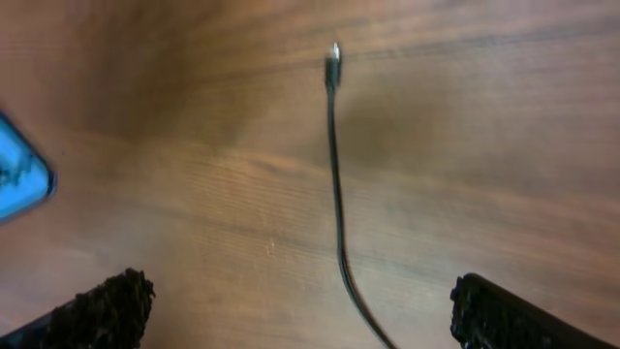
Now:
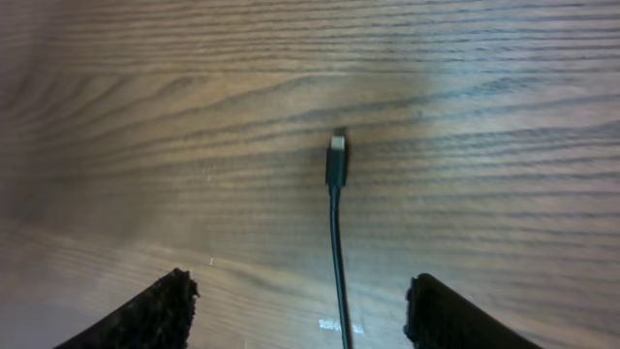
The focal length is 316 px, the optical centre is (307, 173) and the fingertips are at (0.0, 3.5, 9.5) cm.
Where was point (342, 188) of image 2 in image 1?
[337, 89]
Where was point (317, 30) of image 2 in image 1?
out of view
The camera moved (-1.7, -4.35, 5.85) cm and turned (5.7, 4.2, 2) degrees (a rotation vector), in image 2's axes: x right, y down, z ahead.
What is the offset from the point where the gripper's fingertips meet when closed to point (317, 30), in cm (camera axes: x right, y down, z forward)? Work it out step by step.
In image 1: out of view, so can't triangulate
Estimated depth ≈ 17.0 cm
Right of the camera = (x - centre x) · depth / focal length = (317 - 307) · 17.0 / 316 = 0.5 cm
Down from the camera = (y - centre y) · depth / focal length = (30 - 173) · 17.0 / 316 = -7.7 cm
From the fingertips = (right, down, depth) - fingertips = (0.5, -7.7, 17.0) - (0.0, 3.5, 9.5) = (0.5, -11.2, 7.5) cm
Would the fingertips close on that exact spot? no
